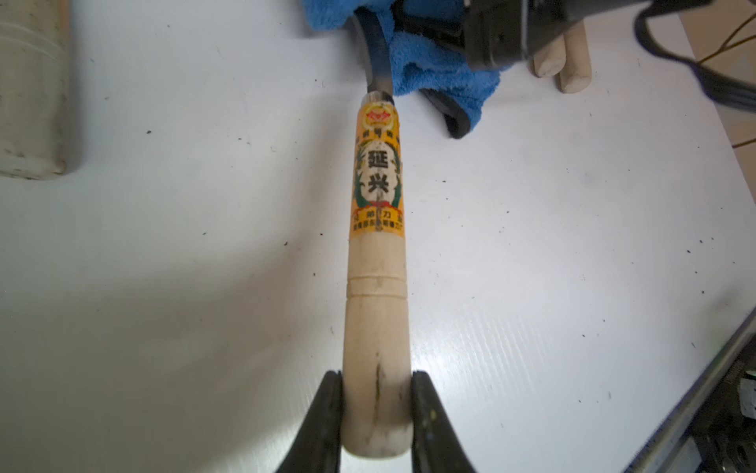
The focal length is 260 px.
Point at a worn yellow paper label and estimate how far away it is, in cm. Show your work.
Pixel: (376, 181)
Edge pixels: (354, 169), (401, 169)
Size in pixels = 401 - 354 = 47 px
Actual size ≈ 1.8 cm
Depth = focal length * actual size / size in pixels = 260 * 1.8 / 47 = 10.0 cm
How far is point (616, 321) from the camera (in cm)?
22.7
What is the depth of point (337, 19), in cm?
14.5
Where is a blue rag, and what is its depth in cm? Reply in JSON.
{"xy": [426, 66], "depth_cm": 15.9}
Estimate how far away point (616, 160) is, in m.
0.268
